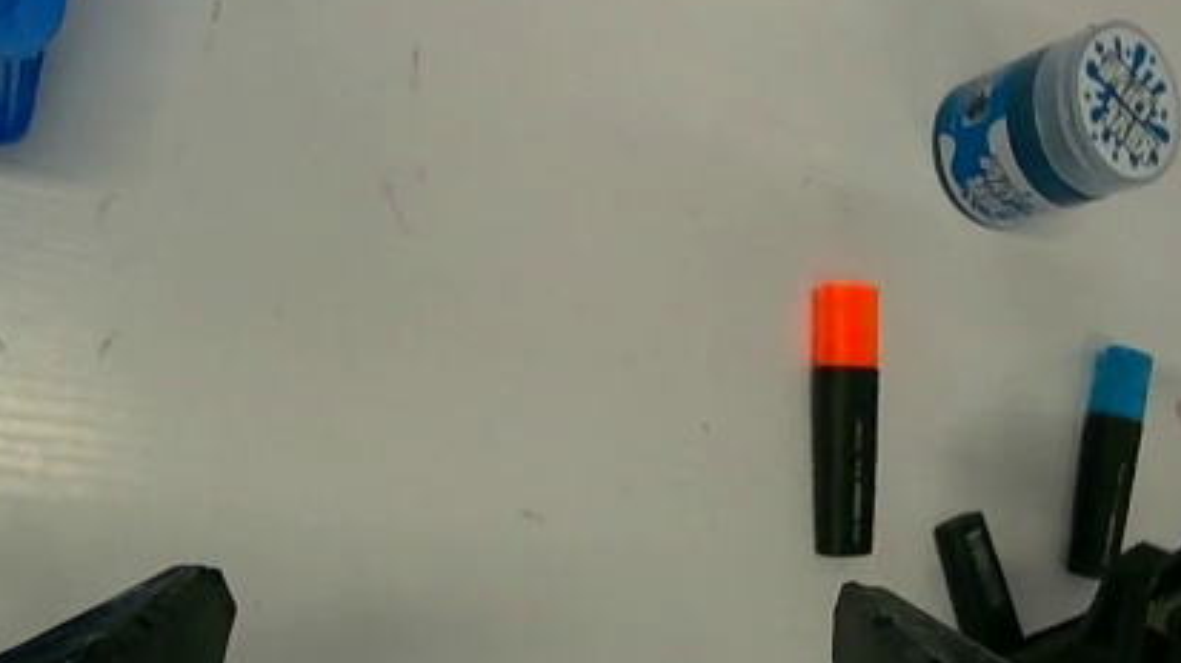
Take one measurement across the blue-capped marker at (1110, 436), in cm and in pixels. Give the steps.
Actual size: about 10.4 cm
Endpoints: (1087, 576), (1125, 348)
Apparent size = sqrt((1125 - 1087)^2 + (576 - 348)^2) = 231 px
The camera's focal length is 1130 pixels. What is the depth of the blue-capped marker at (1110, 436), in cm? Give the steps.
Distance = focal length * actual size / apparent size = 1130 * 10.4 / 231 = 50.9 cm
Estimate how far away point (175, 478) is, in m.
0.328
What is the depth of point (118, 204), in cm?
32.3
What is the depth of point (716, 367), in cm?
41.7
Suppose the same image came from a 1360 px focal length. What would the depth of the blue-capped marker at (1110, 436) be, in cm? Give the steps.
Distance = focal length * actual size / apparent size = 1360 * 10.4 / 231 = 61.2 cm
